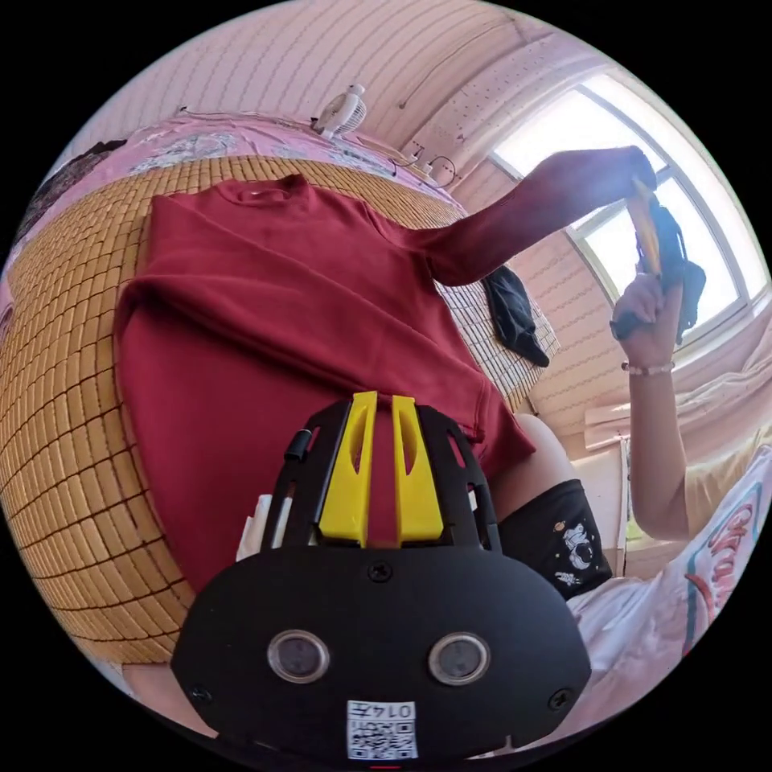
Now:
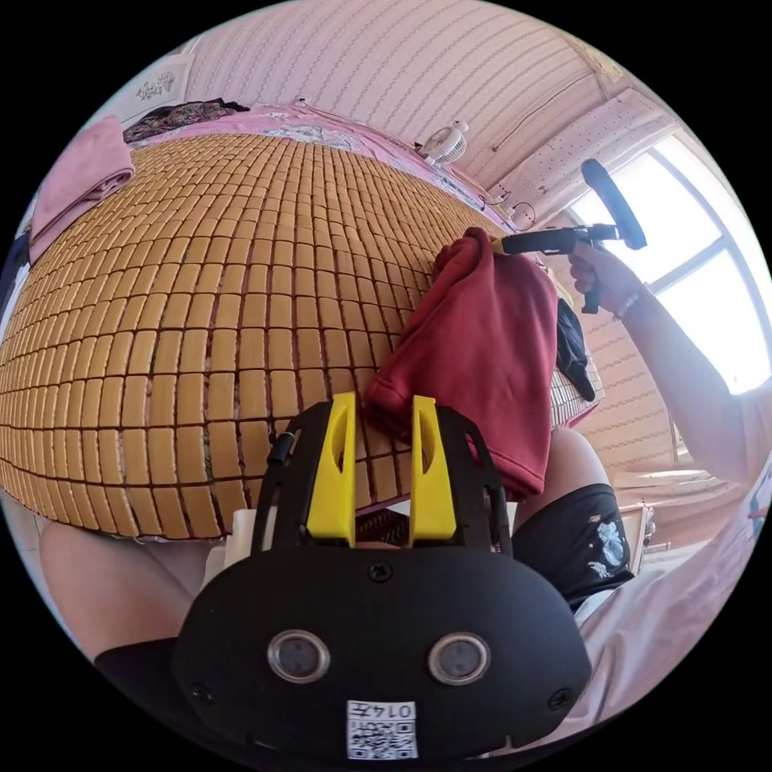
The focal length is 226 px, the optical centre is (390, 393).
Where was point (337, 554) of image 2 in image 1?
on the gripper
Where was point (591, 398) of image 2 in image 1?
[545, 363]
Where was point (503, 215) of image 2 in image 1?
[420, 175]
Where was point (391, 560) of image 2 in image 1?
on the gripper
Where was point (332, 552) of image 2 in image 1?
on the gripper
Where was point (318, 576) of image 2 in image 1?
on the gripper
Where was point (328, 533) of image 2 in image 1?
on the gripper
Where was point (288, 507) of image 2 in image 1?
on the gripper
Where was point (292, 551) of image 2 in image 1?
on the gripper
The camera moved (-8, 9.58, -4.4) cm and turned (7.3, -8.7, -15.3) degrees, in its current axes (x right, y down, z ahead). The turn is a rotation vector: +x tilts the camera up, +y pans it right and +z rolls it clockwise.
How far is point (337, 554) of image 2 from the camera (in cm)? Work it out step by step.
Same point in image 1: it moves with the camera, so can't triangulate
Depth by eye ≈ 4.9 cm
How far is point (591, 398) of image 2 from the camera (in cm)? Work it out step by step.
Same point in image 1: (545, 363)
Lens distortion: too large to triangulate
Depth by eye ≈ 51.6 cm
